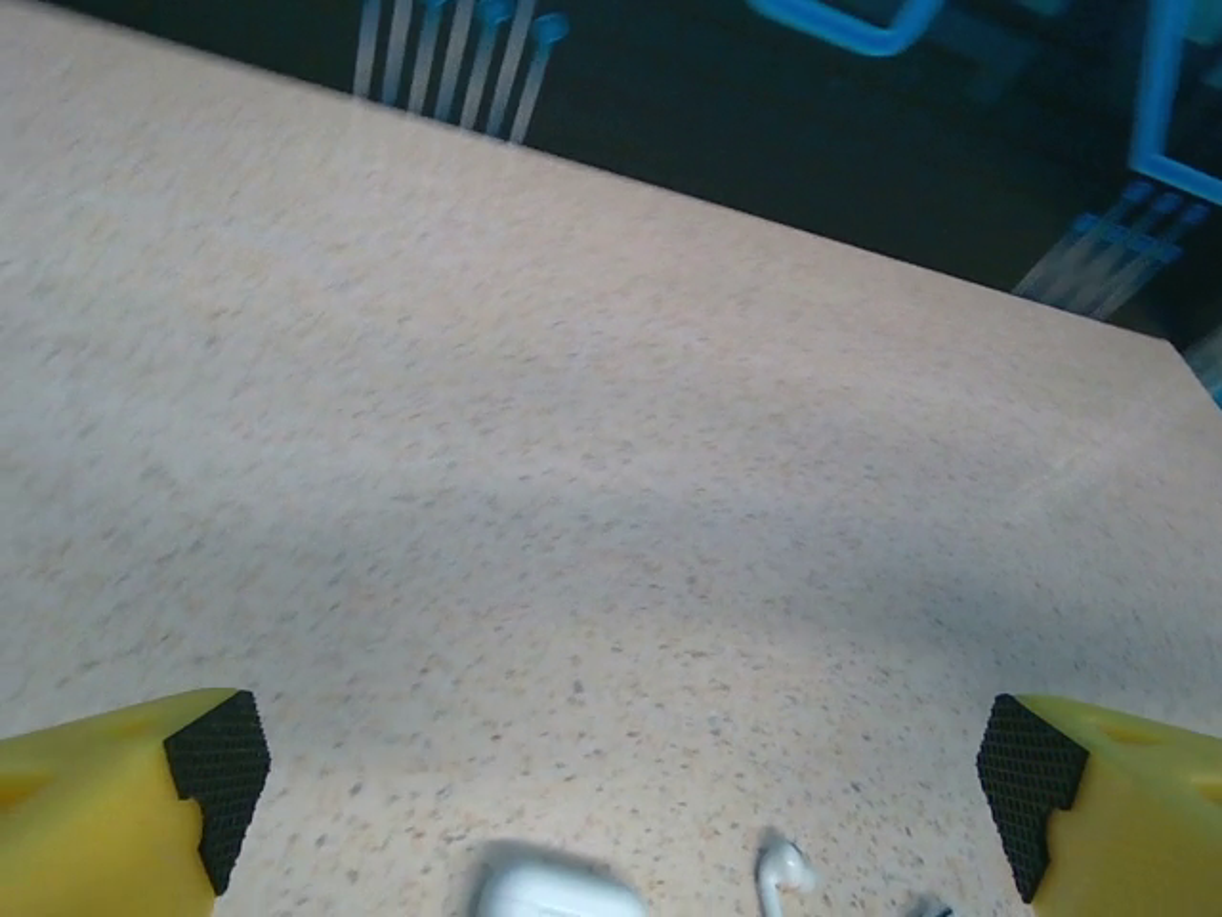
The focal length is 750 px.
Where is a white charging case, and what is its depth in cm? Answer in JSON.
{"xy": [527, 887], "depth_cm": 24.5}
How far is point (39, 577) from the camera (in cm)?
26.4
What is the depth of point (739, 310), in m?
0.526
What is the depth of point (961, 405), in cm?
56.0
